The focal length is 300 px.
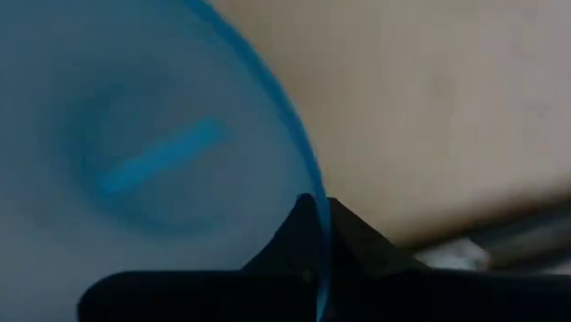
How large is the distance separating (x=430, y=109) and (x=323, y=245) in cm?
15.9

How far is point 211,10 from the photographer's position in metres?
0.152

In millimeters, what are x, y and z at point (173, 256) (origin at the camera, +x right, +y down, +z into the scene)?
(-55, 47, 148)

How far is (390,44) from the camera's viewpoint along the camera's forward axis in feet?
0.596

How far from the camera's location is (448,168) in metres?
0.229

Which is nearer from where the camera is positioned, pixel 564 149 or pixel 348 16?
pixel 348 16

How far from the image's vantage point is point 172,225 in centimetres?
15.0

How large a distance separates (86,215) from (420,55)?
0.694 feet

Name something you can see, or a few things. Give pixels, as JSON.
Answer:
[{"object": "blue bowl", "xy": [149, 150]}]

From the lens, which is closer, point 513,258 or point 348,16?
point 348,16

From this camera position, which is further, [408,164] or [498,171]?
[498,171]

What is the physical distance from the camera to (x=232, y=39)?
0.158 meters

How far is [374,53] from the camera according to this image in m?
0.182

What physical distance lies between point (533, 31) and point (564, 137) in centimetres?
10.4

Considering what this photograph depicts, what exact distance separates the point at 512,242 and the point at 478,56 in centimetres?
17.0

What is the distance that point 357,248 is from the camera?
0.221 ft

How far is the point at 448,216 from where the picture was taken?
0.815 feet

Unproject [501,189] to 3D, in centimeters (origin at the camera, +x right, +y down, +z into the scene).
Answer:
(18.5, 2.5, 25.2)
